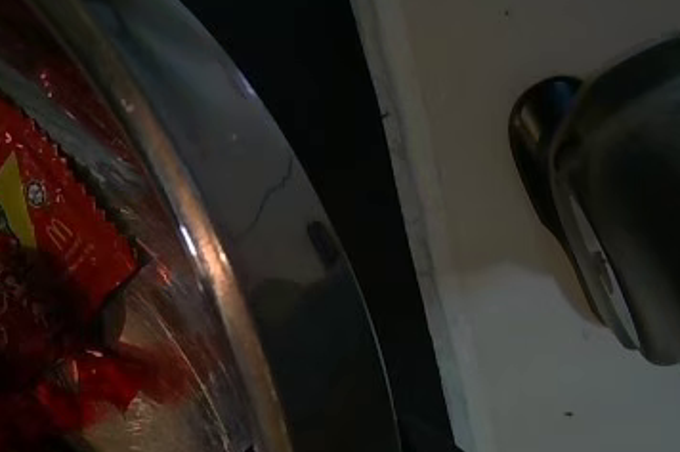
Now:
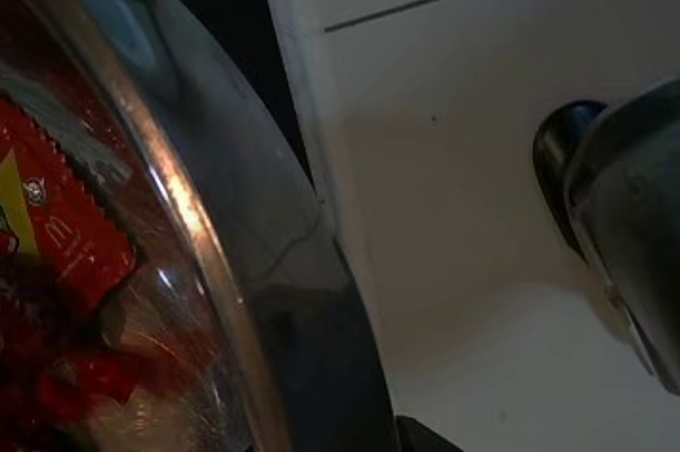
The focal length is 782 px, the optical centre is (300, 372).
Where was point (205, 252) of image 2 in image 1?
moved
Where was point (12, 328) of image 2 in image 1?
moved
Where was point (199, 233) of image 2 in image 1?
moved
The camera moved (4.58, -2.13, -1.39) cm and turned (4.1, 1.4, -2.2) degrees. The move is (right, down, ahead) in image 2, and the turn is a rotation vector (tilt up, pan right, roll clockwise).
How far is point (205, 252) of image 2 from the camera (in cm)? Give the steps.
Same point in image 1: it moved, so can't triangulate
Estimated depth ≈ 6.2 cm
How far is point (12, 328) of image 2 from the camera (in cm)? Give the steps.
Same point in image 1: it moved, so can't triangulate
Estimated depth ≈ 14.2 cm
